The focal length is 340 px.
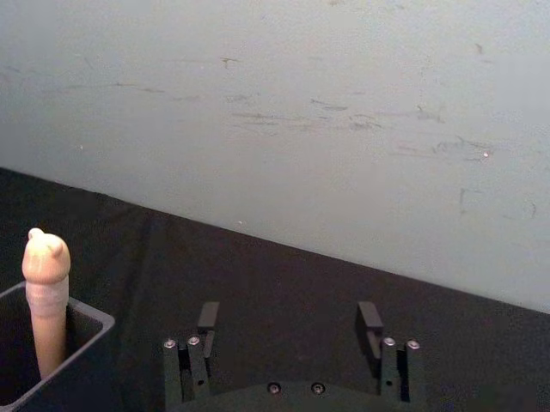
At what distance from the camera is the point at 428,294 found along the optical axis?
0.357m

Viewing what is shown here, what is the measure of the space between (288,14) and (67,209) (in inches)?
16.28

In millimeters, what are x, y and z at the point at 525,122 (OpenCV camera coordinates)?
(221, -74, 294)

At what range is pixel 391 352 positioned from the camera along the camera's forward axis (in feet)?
0.442

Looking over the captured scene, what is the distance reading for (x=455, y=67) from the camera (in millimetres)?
298

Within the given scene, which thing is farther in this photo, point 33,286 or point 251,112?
point 251,112

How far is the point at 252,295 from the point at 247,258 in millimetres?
61

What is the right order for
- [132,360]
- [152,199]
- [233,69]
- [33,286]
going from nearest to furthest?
[33,286] → [132,360] → [233,69] → [152,199]

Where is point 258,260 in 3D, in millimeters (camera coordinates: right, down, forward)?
(-18, 65, 405)

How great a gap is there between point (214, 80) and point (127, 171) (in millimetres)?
217

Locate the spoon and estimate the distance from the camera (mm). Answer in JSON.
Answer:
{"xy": [45, 288], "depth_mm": 142}

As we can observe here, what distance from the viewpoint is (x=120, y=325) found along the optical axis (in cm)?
31.9

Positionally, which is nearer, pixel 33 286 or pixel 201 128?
pixel 33 286

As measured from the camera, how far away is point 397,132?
13.40 inches

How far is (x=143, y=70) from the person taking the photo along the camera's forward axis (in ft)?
1.427

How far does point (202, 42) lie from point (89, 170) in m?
0.304

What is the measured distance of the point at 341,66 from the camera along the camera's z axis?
1.103 feet

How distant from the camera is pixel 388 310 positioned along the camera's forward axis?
339 millimetres
